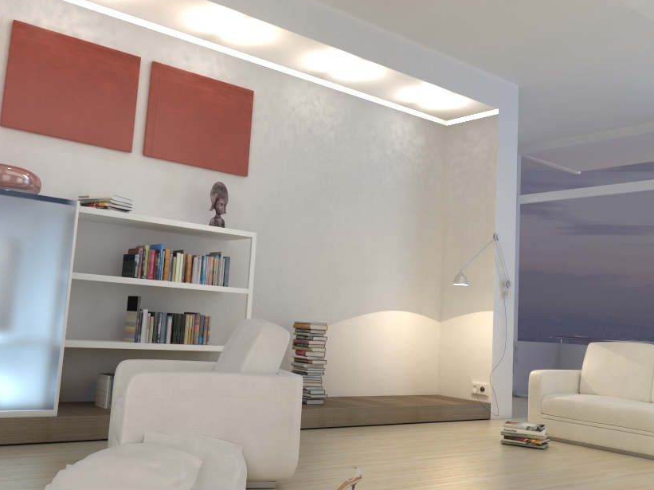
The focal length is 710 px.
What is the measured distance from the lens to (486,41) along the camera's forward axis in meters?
6.67

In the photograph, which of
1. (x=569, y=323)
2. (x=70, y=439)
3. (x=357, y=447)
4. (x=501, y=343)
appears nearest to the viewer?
(x=70, y=439)

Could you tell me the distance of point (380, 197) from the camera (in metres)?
7.38

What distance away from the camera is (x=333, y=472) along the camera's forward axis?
4161 mm

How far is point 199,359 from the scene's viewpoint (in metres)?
5.93

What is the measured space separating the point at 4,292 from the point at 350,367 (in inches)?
142

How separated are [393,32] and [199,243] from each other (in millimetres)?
2676

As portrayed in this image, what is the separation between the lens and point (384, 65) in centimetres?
650

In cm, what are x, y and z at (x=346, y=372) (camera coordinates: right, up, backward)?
(18, -124, -696)

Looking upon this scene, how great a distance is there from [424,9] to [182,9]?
2.07 meters

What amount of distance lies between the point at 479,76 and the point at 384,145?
1.22 meters

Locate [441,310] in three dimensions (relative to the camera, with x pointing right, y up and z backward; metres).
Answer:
(1.26, -0.72, -7.87)

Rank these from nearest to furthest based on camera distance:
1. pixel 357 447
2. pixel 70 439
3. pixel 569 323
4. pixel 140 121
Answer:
pixel 70 439 → pixel 357 447 → pixel 140 121 → pixel 569 323

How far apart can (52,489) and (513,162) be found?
594 centimetres

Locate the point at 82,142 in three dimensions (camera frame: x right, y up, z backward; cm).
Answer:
(-187, 79, -531)

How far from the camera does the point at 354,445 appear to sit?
5138mm

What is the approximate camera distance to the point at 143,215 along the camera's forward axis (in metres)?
5.65

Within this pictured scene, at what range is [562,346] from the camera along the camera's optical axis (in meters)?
10.8

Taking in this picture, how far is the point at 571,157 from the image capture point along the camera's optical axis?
1051 centimetres

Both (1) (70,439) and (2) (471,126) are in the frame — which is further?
(2) (471,126)

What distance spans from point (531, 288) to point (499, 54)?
24.1 feet

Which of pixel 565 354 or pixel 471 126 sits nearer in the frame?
pixel 471 126

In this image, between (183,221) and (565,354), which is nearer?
(183,221)
